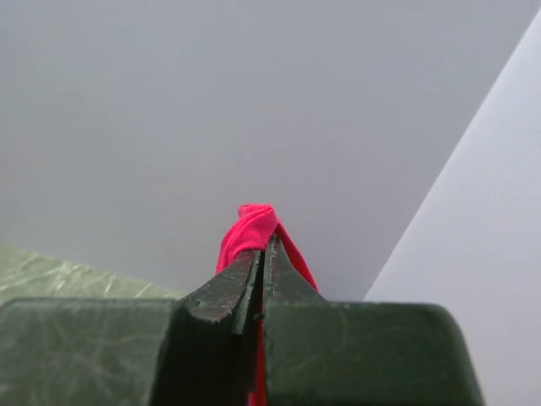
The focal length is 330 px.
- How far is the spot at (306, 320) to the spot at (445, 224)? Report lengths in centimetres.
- 60.5 cm
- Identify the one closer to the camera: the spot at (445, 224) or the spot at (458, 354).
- The spot at (458, 354)
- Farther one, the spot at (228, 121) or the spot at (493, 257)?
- The spot at (228, 121)
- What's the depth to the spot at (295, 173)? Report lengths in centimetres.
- 65.3 cm
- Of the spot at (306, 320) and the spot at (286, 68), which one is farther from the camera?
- The spot at (286, 68)
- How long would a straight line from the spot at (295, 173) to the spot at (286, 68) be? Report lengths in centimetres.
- 19.4 cm
